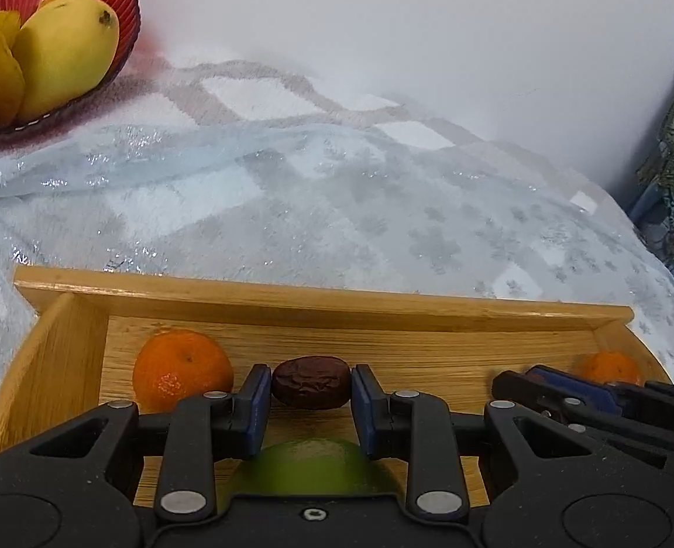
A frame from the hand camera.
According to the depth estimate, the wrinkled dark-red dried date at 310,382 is 5.8 inches from the camera.
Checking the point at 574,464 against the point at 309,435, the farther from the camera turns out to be the point at 309,435.
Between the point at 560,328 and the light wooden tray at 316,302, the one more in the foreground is the light wooden tray at 316,302.
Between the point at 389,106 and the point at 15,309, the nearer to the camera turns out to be the point at 15,309.
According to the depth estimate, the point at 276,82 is 16.2 inches from the camera.
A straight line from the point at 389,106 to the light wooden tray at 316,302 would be 13.5 inches long.
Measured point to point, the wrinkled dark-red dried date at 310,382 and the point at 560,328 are 7.5 inches apart.
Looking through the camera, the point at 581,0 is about 15.4 inches away.
